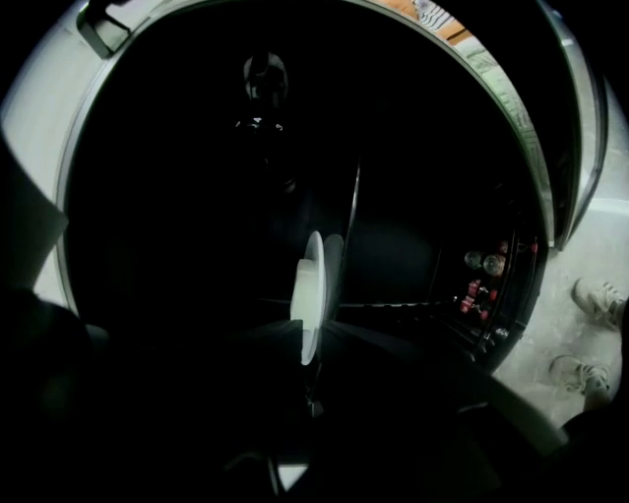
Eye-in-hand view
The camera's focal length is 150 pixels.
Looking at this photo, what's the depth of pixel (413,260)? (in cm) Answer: around 37.7 cm
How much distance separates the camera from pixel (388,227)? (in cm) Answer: around 35.6 cm
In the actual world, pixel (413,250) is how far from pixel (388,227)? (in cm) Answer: around 10.7 cm
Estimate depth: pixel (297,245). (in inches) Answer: around 13.9 in
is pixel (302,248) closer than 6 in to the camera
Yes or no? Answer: no
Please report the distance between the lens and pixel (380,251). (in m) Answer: around 0.368 m
